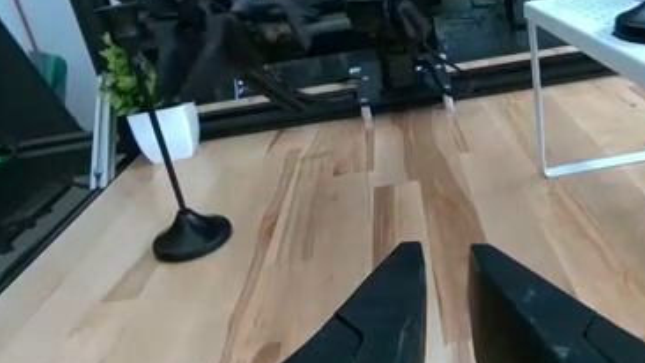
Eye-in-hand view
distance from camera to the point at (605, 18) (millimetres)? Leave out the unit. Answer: 351
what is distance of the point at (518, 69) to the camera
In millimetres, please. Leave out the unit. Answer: 762
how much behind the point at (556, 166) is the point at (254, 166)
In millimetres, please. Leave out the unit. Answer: 162
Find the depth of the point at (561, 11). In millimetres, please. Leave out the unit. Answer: 391
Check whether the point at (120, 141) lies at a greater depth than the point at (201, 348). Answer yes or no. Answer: yes
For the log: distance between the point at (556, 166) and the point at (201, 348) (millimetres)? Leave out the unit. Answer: 344
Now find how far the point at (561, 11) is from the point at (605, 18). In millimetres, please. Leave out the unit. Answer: 46
